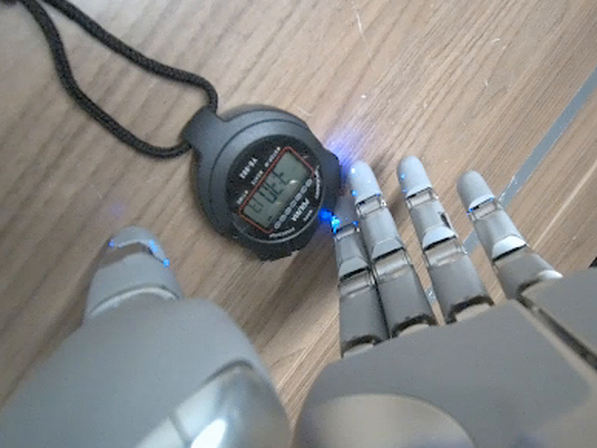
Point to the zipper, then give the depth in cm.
No zipper in this image.
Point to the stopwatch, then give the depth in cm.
[261, 193], 15.6 cm
